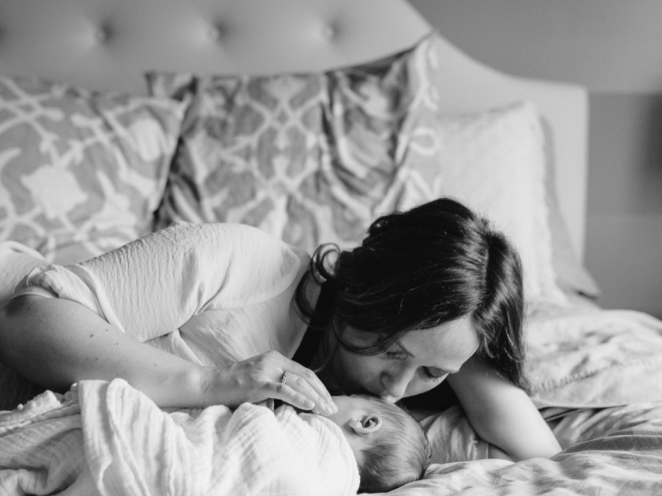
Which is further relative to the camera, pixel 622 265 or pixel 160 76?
pixel 622 265

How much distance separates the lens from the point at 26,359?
3.32 feet

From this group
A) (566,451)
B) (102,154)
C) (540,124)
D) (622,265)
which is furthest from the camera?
(622,265)

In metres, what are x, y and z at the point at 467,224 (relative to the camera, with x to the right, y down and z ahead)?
(0.20, -0.03, 1.16)

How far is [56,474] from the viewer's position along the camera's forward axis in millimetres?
865

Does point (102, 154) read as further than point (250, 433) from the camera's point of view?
Yes

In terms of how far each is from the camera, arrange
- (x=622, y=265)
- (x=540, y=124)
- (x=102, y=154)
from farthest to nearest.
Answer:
1. (x=622, y=265)
2. (x=540, y=124)
3. (x=102, y=154)

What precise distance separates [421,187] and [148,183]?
594 millimetres

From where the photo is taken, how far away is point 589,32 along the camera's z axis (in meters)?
2.35

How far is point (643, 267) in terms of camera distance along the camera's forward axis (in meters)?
2.42

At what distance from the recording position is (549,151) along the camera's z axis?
6.79ft

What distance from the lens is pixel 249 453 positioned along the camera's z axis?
0.87 metres

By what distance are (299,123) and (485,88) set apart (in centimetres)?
74

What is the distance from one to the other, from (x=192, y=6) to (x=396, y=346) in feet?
4.74

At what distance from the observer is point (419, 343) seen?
3.61 feet

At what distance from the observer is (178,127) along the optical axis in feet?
5.90

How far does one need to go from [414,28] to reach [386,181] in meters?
0.73

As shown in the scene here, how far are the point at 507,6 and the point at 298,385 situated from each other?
1701 millimetres

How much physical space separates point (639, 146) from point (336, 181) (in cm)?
116

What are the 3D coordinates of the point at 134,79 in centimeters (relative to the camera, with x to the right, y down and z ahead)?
(-54, -47, 220)

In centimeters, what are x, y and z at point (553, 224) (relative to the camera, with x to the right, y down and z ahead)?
(56, -6, 198)

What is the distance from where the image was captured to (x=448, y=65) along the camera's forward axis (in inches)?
89.2

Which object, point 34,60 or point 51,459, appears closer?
point 51,459
